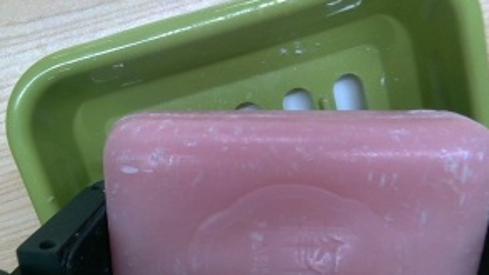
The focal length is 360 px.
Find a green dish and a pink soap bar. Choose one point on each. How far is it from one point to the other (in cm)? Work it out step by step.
Green dish: pixel (218, 59), depth: about 11.0 cm
Pink soap bar: pixel (300, 219), depth: about 6.5 cm
Offset in the image plane: about 4.8 cm
Depth offset = 11.0 - 6.5 = 4.5 cm
Total distance = sqrt(offset in the image plane^2 + depth offset^2) = sqrt(4.8^2 + 4.5^2) = 6.6 cm
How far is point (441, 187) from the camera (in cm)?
6.2
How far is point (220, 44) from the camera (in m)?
0.098
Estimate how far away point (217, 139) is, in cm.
6.2
